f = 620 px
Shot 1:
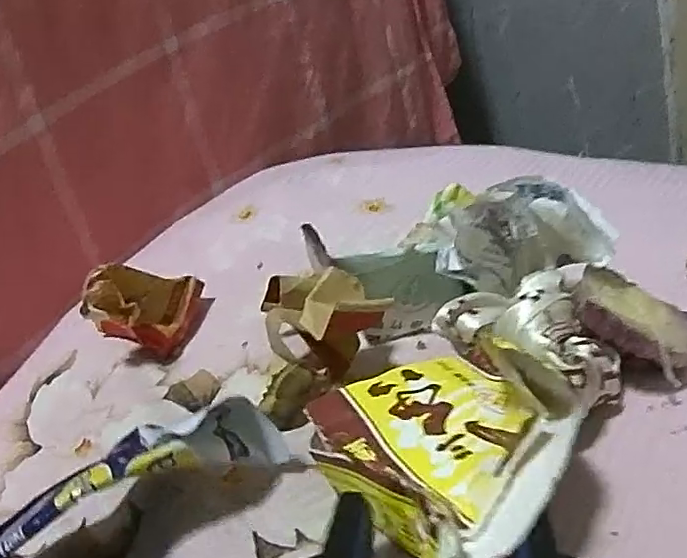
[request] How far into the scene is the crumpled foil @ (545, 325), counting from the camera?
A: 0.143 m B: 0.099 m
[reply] A
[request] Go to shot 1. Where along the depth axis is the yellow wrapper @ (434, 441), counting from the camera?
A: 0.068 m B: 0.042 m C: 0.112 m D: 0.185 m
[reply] C
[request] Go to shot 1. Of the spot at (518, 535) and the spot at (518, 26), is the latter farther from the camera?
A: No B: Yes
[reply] B
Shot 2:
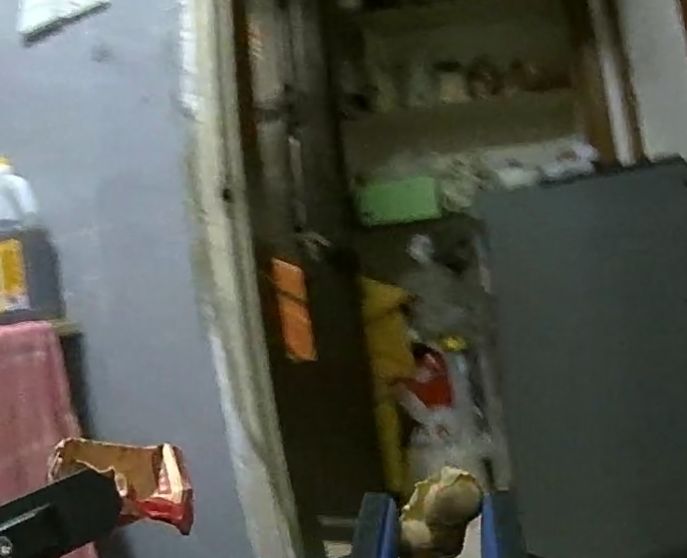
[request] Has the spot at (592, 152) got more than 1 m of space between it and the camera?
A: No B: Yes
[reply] B
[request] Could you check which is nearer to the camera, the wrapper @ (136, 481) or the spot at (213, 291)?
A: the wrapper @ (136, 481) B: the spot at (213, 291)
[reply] A
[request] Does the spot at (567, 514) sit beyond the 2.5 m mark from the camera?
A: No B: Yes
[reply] A
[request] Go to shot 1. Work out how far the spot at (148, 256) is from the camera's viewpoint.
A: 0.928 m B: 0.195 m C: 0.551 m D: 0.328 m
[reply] D
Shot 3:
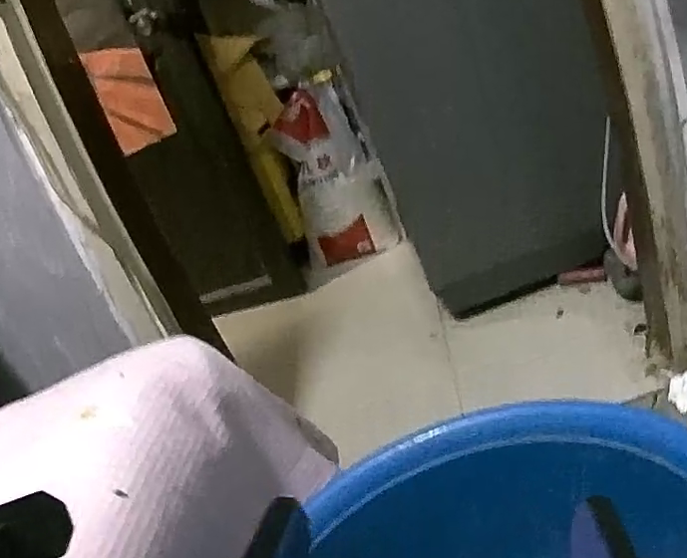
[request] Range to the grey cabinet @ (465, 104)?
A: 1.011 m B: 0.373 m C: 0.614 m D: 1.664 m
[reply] A
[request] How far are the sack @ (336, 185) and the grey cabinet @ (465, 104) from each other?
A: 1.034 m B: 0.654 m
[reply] B
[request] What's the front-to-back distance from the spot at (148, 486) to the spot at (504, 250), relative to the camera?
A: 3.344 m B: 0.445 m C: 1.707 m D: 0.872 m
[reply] D
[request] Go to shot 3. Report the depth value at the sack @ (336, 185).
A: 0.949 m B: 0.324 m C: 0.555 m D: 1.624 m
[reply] D
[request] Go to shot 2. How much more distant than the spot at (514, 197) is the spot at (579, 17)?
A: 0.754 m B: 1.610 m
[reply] A
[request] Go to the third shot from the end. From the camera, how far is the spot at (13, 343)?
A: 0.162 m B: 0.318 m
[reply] B
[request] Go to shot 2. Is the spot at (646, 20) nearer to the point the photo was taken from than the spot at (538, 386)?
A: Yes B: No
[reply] B
